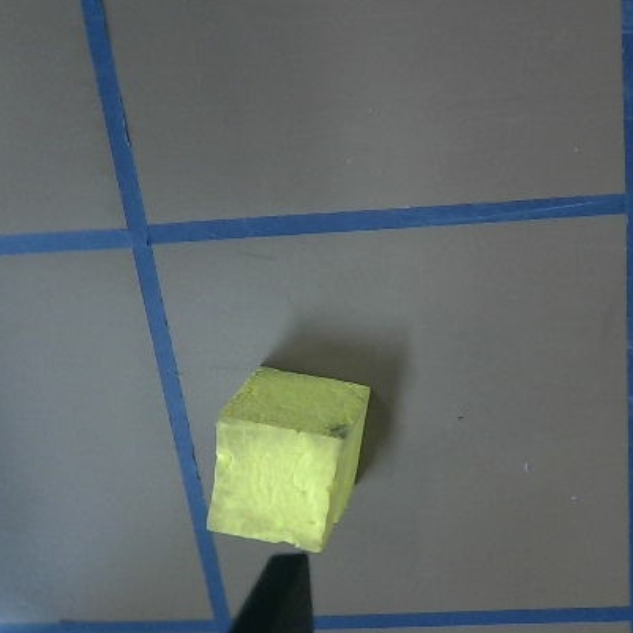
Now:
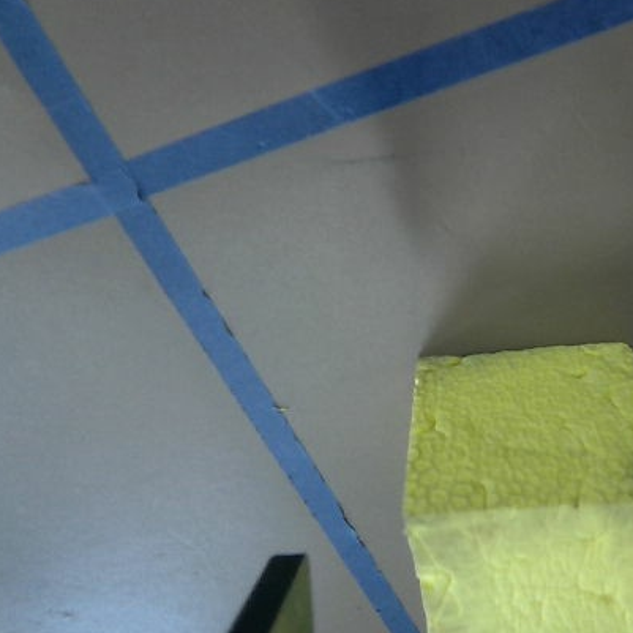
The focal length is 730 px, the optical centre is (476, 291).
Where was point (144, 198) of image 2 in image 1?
[149, 244]
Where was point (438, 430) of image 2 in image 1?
[252, 393]
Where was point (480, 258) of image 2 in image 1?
[304, 320]
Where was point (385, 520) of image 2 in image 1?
[216, 463]
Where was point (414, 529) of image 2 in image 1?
[220, 425]
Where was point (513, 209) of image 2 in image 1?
[325, 299]
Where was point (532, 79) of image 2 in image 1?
[345, 242]
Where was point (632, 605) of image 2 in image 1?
[316, 500]
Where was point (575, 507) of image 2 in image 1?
[297, 432]
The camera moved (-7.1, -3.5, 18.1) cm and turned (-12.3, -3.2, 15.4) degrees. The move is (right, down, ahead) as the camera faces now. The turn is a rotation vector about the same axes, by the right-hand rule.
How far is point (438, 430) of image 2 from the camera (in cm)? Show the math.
In image 1: (252, 393)
Lens distortion: small
Without the rotation = (252, 393) rotated by (12.3, 3.2, -15.4) degrees = (312, 286)
Disparity in y = 286 - 430 = -144 px
Pixels from centre = 286 - 291 = -5 px
Depth = (focal length * move down - pixels from centre * move ahead) / disparity = (730 * (-3.5) - (-5) * 18.1) / (-144) = (-2555 - (-90.5)) / (-144) = -2464.5 / (-144) = 17.1 cm
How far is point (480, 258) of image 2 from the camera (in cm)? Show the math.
In image 1: (304, 320)
Lens distortion: small
Without the rotation = (304, 320) rotated by (12.3, 3.2, -15.4) degrees = (338, 204)
Disparity in x = 338 - 480 = -142 px
Pixels from centre = 338 - 476 = -138 px
Depth = (focal length * move right - pixels from centre * move ahead) / disparity = (730 * (-7.1) - (-138) * 18.1) / (-142) = (-5183 - (-2497.8)) / (-142) = -2685.2 / (-142) = 18.9 cm
